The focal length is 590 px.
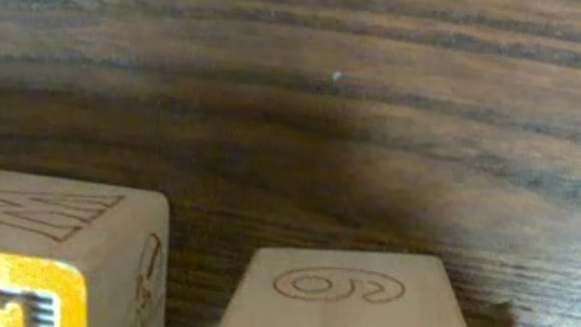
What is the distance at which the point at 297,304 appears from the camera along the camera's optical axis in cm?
7.5

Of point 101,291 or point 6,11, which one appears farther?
point 6,11

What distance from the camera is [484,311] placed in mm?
93

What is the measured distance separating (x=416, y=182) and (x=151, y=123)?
4.2 centimetres

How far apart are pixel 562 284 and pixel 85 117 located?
0.080 m

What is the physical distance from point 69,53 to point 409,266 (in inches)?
2.39

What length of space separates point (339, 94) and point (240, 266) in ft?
0.105

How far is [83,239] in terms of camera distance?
0.071 m

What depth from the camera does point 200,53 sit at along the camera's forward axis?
0.090 m

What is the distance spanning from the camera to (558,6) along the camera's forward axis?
0.083 metres

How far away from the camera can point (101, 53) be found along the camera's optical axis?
0.301 ft

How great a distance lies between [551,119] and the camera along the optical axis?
0.283 ft

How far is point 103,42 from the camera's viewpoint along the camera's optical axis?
0.091m

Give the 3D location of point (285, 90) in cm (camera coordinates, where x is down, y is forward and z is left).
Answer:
(-1.1, 9.0, 0.1)

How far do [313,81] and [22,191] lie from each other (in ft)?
0.148

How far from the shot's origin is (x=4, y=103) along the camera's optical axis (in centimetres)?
9.5

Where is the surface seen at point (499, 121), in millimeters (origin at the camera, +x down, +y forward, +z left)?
(-6, 87, -32)

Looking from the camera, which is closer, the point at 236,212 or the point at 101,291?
the point at 101,291

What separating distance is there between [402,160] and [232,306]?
1.36 inches

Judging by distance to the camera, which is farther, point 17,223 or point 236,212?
point 236,212

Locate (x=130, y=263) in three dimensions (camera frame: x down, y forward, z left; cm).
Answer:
(1.3, 7.8, 2.1)
